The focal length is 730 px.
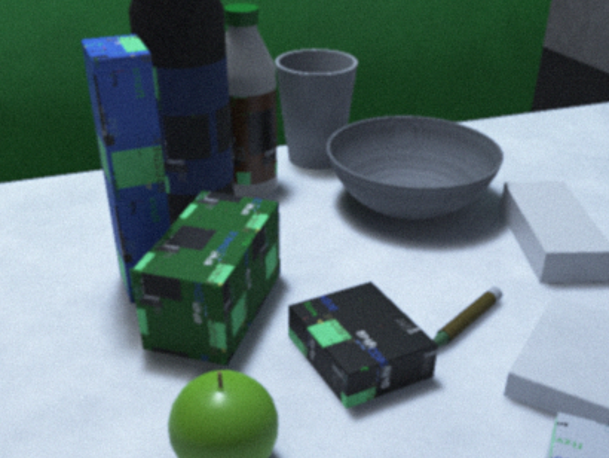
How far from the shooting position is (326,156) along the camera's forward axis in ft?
2.545

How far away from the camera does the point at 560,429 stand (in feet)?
1.283

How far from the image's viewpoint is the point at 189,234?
527 mm

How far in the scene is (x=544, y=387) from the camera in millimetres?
458

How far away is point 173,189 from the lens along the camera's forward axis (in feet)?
2.103

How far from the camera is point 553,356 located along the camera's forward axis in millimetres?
482

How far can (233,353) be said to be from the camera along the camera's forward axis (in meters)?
0.512
